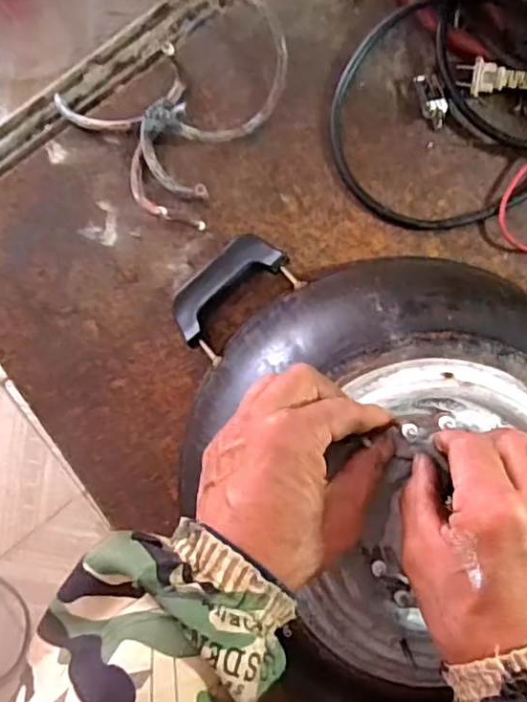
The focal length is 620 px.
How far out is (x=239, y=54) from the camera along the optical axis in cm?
53.6

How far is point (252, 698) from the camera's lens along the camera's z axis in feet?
0.87

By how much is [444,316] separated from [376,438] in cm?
9.5

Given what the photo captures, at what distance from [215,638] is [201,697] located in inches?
1.19

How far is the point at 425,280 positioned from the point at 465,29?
0.789ft

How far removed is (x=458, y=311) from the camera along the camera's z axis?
38.4 centimetres

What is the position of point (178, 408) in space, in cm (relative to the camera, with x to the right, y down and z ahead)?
(-6.9, 4.8, 51.6)

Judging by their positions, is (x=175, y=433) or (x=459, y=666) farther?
(x=175, y=433)

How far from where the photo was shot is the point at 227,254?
50.6cm

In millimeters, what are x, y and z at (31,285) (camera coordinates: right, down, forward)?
(-191, -53, 537)

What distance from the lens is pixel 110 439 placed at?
0.52 metres

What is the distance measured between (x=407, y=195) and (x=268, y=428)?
0.29 m

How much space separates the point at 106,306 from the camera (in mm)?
529

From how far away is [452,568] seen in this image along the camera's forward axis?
0.901ft

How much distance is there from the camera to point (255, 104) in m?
0.53

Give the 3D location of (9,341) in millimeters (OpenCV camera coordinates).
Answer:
(-210, -6, 537)

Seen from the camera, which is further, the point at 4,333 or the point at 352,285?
the point at 4,333

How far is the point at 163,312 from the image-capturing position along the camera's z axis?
526 mm

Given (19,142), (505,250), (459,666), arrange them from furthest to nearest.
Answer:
(19,142) > (505,250) > (459,666)

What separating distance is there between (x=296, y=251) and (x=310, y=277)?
25 millimetres

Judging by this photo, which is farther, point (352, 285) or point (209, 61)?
point (209, 61)

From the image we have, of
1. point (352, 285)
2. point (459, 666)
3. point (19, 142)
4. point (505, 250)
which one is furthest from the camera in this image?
point (19, 142)

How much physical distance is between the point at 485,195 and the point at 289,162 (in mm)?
161
